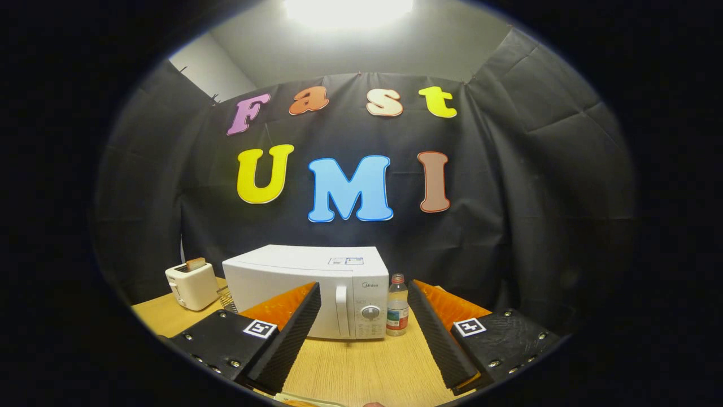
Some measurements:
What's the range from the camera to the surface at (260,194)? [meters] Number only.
0.733
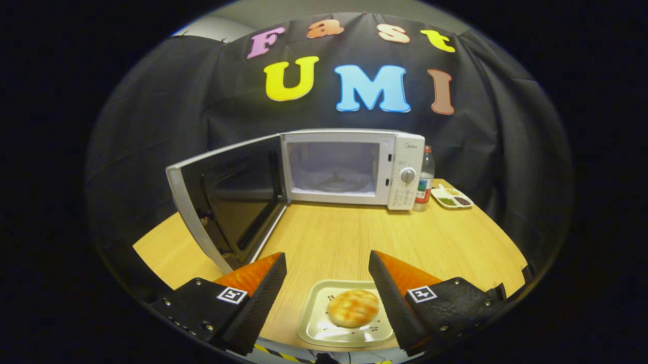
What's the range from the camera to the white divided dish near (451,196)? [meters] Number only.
0.461
